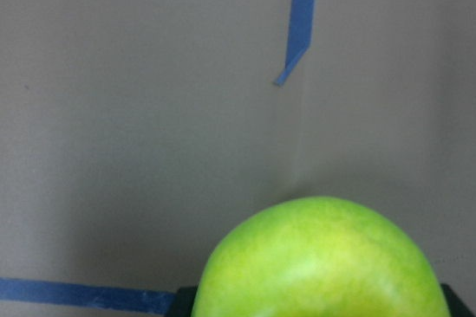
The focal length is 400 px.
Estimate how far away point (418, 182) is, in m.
0.176
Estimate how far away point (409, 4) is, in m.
0.173
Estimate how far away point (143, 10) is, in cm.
17.2
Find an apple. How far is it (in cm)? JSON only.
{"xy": [316, 279], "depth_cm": 12.1}
